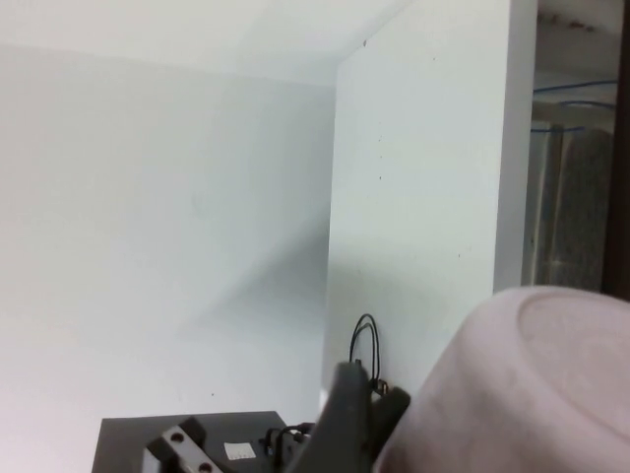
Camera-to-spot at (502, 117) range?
25.3 in.
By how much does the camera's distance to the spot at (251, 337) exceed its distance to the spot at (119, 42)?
8.5 in.
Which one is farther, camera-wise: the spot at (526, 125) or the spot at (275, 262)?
The spot at (275, 262).
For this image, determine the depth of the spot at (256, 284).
48.7 in.
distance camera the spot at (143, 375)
46.3 in.
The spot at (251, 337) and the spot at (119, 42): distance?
24.3 in.
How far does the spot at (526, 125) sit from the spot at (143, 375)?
33.8 in.
